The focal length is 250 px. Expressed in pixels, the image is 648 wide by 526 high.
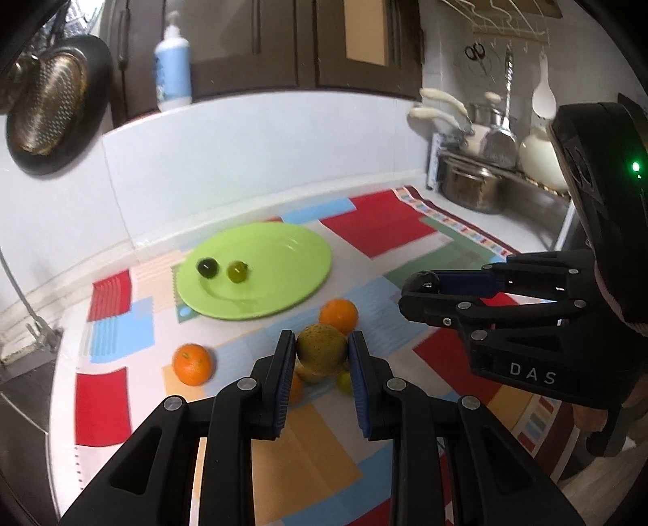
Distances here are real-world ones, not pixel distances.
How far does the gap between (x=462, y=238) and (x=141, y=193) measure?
1.793 ft

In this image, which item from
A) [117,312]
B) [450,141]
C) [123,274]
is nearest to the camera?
[117,312]

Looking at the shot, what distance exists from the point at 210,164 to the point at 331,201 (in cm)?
24.2

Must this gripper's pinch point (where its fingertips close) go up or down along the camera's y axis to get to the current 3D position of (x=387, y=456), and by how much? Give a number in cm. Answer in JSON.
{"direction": "down", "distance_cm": 10.2}

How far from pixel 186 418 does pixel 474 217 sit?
0.593 metres

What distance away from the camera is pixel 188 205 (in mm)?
352

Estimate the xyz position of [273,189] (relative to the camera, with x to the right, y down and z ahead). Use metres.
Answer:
(-0.086, -0.154, 0.421)

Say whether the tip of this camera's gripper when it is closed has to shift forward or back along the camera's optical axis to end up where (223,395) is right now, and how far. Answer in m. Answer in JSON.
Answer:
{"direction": "back", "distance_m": 0.061}

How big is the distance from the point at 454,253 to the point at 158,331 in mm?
437

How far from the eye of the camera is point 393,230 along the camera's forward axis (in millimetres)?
419

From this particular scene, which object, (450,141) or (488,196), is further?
(450,141)

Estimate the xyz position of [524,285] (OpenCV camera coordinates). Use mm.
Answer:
(126, 6, 116)

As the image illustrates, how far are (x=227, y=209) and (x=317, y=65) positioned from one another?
13.71 inches

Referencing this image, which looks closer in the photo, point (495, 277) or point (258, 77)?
point (495, 277)

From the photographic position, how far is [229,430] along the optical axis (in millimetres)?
56

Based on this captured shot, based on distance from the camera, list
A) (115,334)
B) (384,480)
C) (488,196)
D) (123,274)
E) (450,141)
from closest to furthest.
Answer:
(384,480) → (115,334) → (123,274) → (488,196) → (450,141)

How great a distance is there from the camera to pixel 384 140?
0.481 metres

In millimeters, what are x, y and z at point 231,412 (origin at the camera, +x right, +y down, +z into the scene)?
(-27, 41, 63)

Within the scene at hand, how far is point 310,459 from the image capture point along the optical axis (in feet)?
0.484

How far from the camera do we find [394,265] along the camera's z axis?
13.26 inches

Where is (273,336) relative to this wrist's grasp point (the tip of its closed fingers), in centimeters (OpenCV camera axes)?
(-4.8, 2.7, 11.5)

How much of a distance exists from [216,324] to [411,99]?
2.279ft

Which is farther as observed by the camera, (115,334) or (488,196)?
(488,196)

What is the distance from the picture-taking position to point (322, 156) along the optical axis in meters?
0.434

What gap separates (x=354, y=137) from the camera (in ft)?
1.451

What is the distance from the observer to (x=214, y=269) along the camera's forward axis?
30.9 cm

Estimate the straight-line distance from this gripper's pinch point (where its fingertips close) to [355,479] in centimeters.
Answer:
11.5
